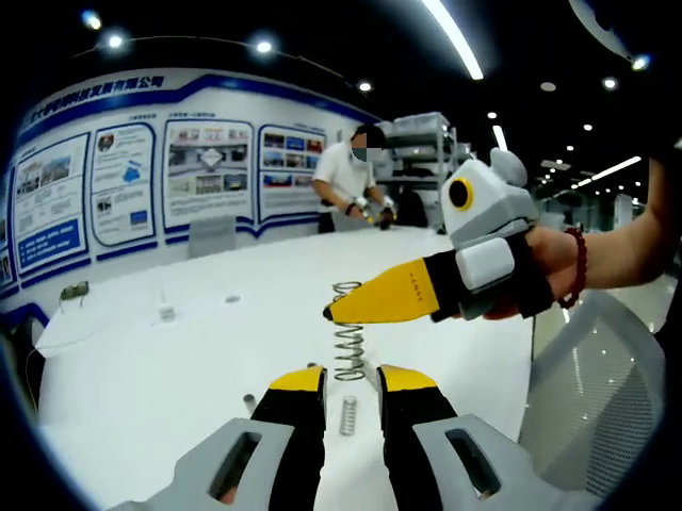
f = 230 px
What depth would a depth sensor at the camera report for the spot at pixel (295, 244)?
Roughly 3.8 feet from the viewpoint.
How far back from the lens is the spot at pixel (303, 150)?
8.2 feet from the camera.
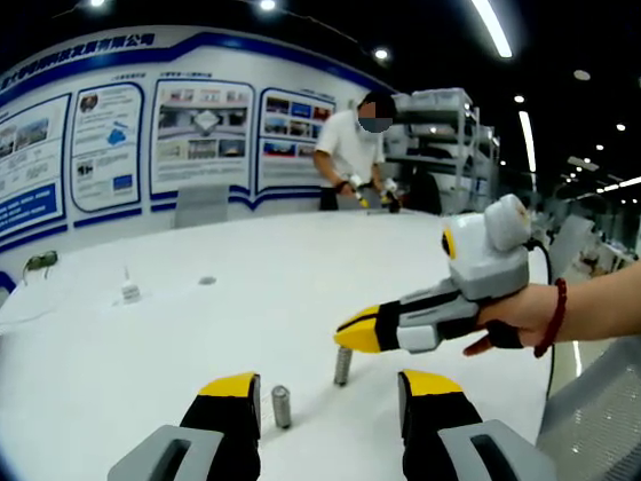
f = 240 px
What depth would a depth sensor at the camera report for the spot at pixel (438, 212)?
Roughly 7.1 feet from the viewpoint.
How far back from the lens is the spot at pixel (487, 226)?
0.5 feet from the camera.
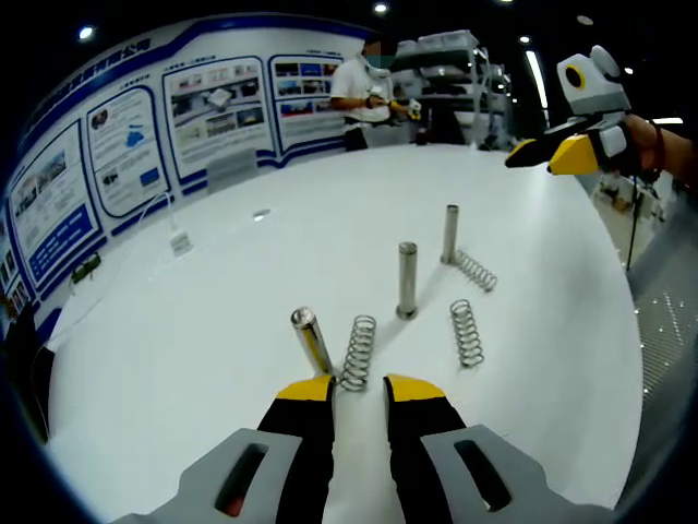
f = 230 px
What depth would a depth sensor at the camera report for the spot at pixel (316, 370)?
Roughly 0.4 feet from the viewpoint.
How far back from the lens is the spot at pixel (522, 308)?
0.5 feet from the camera.
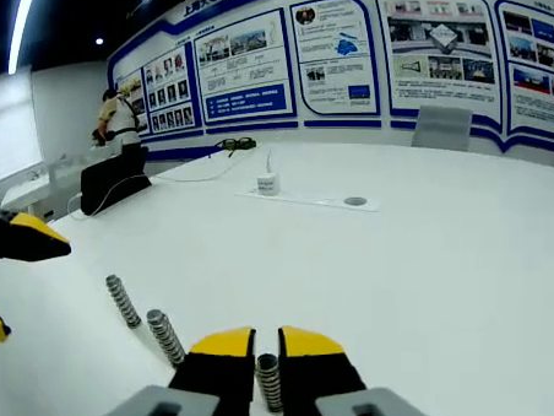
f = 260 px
What depth would a depth sensor at the camera report for the spot at pixel (424, 124)?
Roughly 4.7 feet from the viewpoint.
How far back from the lens is the spot at pixel (231, 183)?
2.0 feet from the camera.
